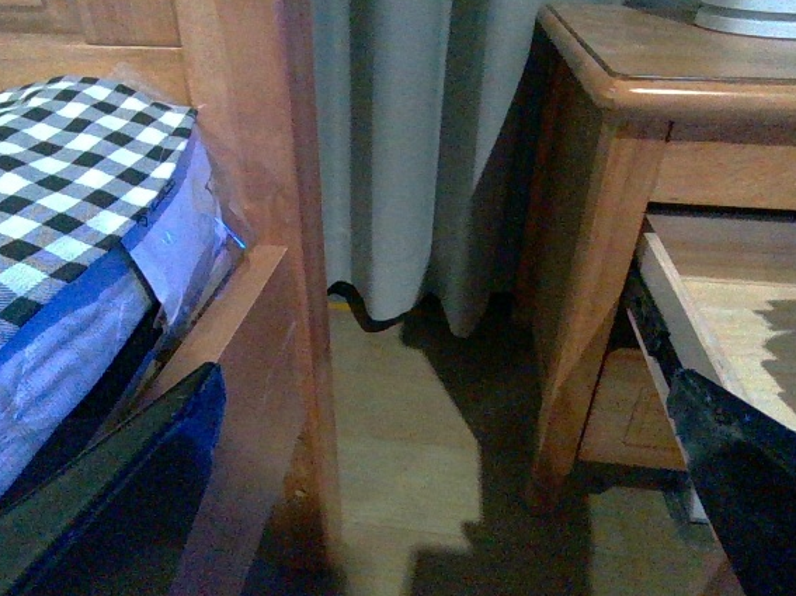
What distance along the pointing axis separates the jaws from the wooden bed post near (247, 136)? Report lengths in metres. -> 0.245 m
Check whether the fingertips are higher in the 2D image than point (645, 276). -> no
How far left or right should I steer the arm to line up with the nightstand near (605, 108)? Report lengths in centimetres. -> 13.6 cm right
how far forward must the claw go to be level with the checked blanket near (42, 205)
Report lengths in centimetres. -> 12.8 cm
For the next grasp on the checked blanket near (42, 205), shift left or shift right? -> left
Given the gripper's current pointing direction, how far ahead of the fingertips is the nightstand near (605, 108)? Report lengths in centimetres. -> 30.7 cm
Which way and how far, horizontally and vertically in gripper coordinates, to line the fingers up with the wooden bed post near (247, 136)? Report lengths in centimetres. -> 9.4 cm left / 2.7 cm down
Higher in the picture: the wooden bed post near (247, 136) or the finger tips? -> the wooden bed post near (247, 136)
